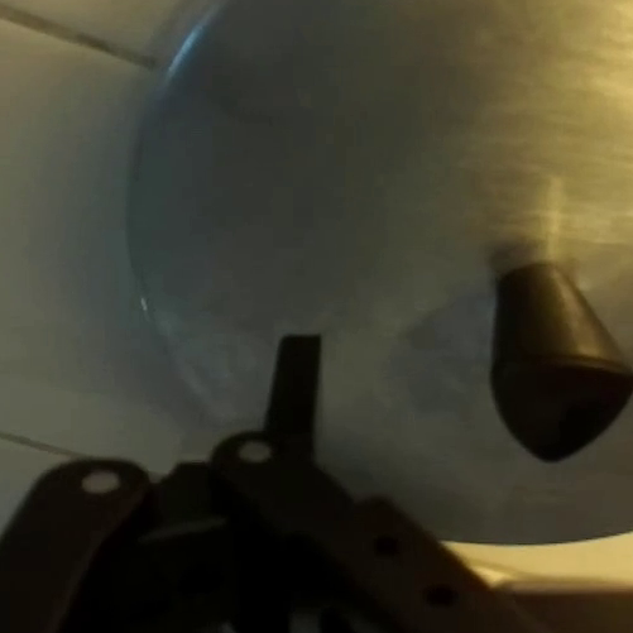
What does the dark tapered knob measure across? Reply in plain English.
Width-wise, the dark tapered knob comes in at 20 mm.
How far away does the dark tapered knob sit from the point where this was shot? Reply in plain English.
The depth of the dark tapered knob is 135 mm.
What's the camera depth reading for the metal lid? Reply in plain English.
The metal lid appears at a camera distance of 146 mm.
